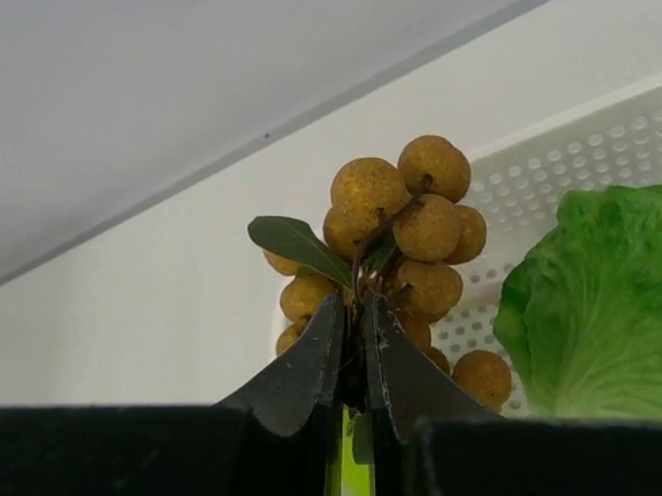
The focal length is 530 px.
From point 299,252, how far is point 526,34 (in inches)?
13.58

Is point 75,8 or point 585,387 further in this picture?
point 75,8

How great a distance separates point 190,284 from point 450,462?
51.5cm

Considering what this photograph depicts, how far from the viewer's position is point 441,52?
0.464 m

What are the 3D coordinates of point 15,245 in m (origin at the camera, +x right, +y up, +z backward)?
(-0.404, 0.004, -0.711)

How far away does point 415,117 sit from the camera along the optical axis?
44.9cm

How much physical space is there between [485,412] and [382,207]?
101 millimetres

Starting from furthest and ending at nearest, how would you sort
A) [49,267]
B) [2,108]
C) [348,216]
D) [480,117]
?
[49,267]
[2,108]
[480,117]
[348,216]

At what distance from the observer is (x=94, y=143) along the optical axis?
556 millimetres

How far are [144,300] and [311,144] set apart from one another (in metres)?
0.235

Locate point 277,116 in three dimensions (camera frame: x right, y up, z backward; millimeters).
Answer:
(-53, 134, -543)

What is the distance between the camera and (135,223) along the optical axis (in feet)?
2.044

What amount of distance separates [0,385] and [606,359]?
675mm

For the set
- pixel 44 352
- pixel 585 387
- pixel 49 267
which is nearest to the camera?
pixel 585 387

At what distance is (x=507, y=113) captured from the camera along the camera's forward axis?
0.399 meters

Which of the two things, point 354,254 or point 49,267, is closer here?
point 354,254

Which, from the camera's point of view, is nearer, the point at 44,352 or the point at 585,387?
the point at 585,387

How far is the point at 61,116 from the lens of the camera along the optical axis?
1.708 feet

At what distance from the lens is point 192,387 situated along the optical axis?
0.474 meters

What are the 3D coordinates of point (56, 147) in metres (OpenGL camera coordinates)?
(-0.278, 0.103, -0.557)

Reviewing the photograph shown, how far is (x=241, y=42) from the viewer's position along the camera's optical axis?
462 millimetres

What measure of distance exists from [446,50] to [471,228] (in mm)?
329

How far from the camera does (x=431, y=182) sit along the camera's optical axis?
181mm
